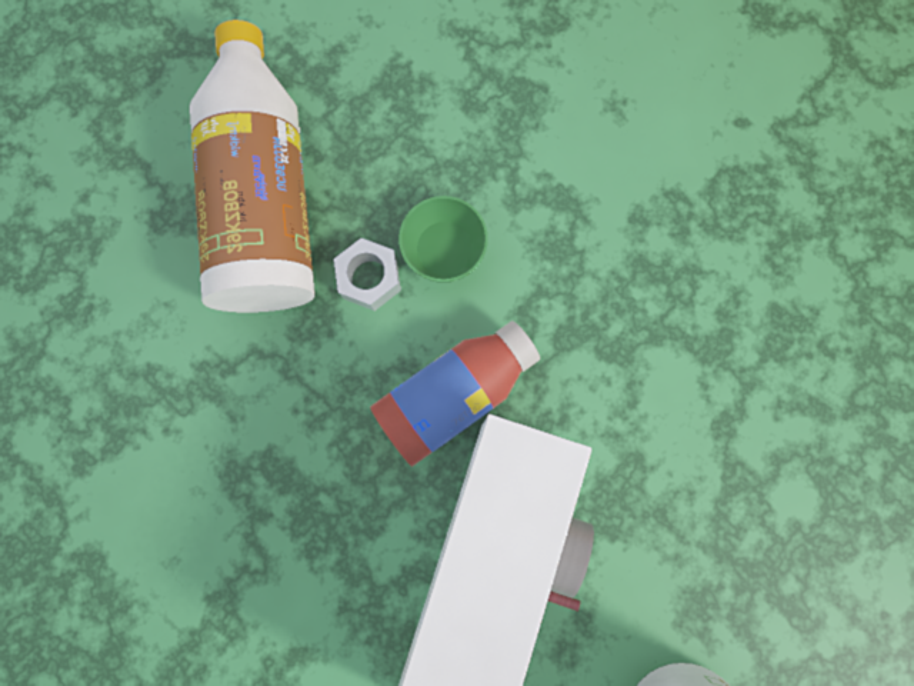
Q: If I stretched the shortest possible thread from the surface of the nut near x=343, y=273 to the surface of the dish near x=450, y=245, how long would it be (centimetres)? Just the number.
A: 0.5
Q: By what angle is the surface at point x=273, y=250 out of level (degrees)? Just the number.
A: 33
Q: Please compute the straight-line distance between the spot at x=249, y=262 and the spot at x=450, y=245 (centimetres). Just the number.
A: 13.4
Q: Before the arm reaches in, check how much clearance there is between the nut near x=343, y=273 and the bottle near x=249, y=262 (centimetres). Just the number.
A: 1.5
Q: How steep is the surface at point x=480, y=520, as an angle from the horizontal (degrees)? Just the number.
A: 0
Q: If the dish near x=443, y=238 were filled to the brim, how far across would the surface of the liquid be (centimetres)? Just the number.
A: 5.4
